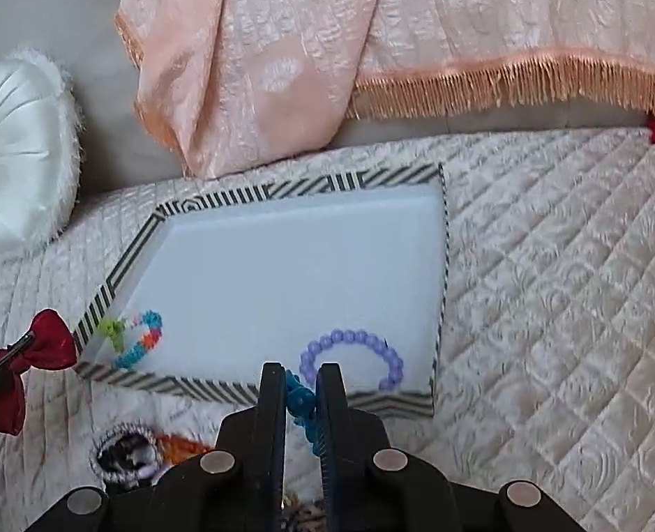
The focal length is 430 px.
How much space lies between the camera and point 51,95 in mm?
551

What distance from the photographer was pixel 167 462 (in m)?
0.259

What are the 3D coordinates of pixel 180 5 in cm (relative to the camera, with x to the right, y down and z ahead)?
(-18.1, -33.4, 45.4)

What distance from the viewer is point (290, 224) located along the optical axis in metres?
0.436

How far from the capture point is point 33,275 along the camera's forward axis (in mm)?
563

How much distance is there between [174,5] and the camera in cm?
45.5

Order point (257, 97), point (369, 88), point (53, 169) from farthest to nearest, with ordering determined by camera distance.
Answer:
point (53, 169), point (257, 97), point (369, 88)

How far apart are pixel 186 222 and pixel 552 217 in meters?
0.399

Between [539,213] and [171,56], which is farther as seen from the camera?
[171,56]

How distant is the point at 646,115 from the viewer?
1.312ft

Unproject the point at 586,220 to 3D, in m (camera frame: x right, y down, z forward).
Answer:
(0.225, -0.039, 0.322)

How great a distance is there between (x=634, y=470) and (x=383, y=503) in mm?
212

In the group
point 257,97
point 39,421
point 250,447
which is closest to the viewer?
point 250,447

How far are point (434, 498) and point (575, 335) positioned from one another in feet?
0.806

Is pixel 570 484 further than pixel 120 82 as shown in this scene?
No

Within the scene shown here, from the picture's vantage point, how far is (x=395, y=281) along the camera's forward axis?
338 millimetres

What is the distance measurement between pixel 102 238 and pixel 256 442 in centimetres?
58.7

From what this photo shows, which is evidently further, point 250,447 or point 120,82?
point 120,82

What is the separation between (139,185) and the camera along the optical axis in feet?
2.359

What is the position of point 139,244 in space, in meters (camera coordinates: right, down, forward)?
(-0.211, -0.025, 0.454)

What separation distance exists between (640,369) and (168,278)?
0.433 meters

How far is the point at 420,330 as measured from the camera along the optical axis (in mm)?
298

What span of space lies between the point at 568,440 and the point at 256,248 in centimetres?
32.3
